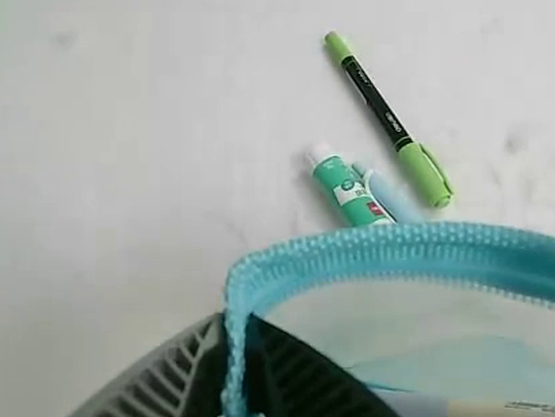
In this photo, of the spot at <71, 254> and the blue pouch at pixel <444, 253>, the more distant one is the spot at <71, 254>.
In this photo, of the spot at <140, 233> and the spot at <466, 363>, the more distant one is the spot at <140, 233>.
From where the picture was taken, the spot at <235, 197> is about 29.8 cm away.
Relative to the camera, the spot at <172, 4> sits at a depth of 32.0 cm.
The real-world distance between the blue pouch at pixel <444, 253> and the spot at <140, 233> is approximately 17.8 cm.
The distance from the camera to the spot at <524, 42> is 29.3 cm.
The scene depth at the spot at <551, 123> is 28.5 cm.
The straight-line distance between the spot at <466, 363> and the spot at <235, 197> is 12.8 cm.
